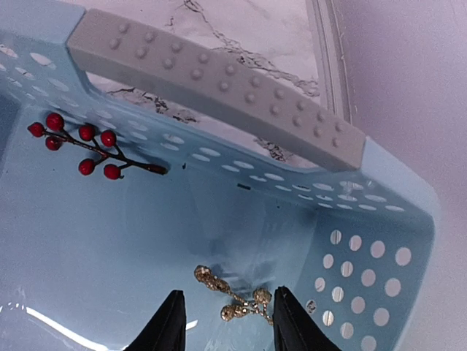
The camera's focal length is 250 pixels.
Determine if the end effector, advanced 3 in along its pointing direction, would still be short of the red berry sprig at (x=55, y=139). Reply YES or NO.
NO

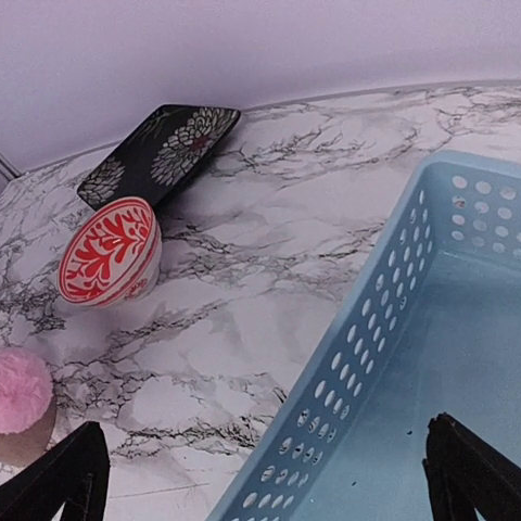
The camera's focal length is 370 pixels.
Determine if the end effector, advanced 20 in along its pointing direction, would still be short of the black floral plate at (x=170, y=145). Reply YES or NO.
NO

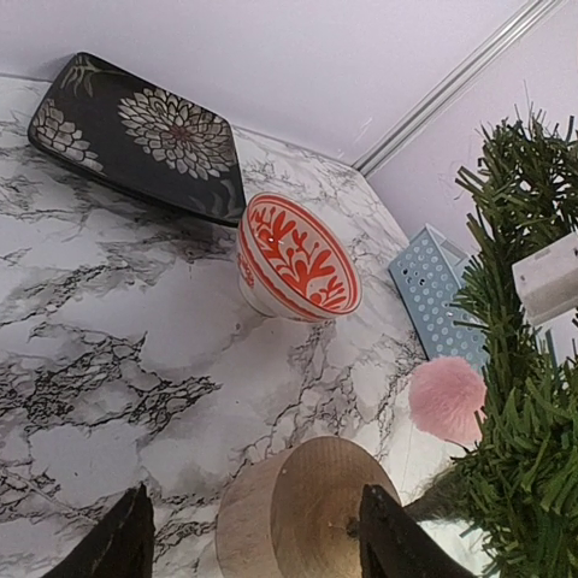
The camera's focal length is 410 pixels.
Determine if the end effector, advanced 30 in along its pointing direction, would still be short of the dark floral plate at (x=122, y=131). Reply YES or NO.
NO

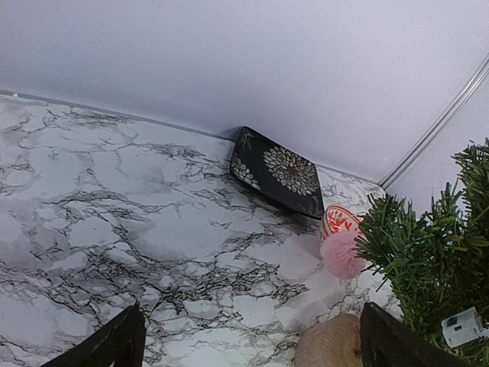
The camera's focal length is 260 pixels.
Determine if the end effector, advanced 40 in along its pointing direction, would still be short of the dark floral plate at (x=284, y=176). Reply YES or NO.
NO

